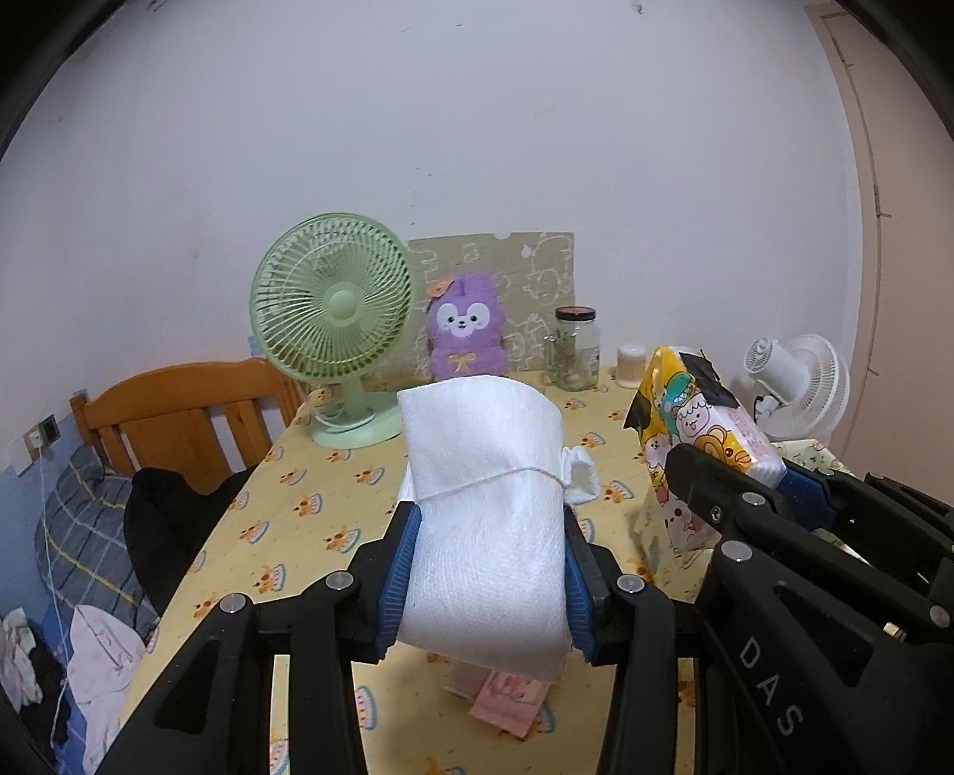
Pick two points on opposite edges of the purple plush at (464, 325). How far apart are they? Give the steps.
Physical span ≈ 13.8 cm
Edges: (426, 329), (503, 322)
Span in pixels = sqrt((503 - 426)^2 + (329 - 322)^2) = 77 px
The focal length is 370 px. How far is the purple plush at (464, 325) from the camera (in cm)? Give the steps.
Distance from the camera = focal length * physical span / span in pixels = 370 * 13.8 / 77 = 66.3 cm
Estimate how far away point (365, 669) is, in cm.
21.8
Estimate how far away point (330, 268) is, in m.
0.386
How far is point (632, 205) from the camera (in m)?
0.611
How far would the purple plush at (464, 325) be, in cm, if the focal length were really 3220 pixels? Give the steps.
Distance from the camera = focal length * physical span / span in pixels = 3220 * 13.8 / 77 = 577.1 cm
